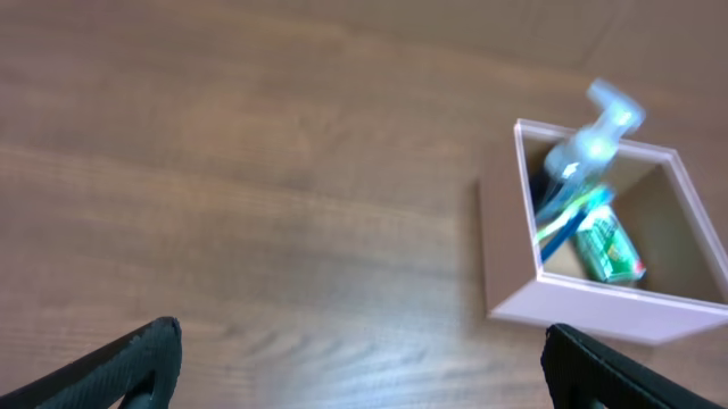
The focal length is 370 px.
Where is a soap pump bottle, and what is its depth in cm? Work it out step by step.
Position in the image: (580, 158)
Endpoints: (560, 144), (602, 173)
Apparent size = sqrt((602 - 560)**2 + (173 - 144)**2) = 51 px
Physical size ~ 5.0 cm
Depth = focal length * physical size / apparent size = 370 * 5.0 / 51 = 36.3 cm
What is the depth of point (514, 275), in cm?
33.8
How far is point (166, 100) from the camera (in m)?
0.488
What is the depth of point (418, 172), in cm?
47.9
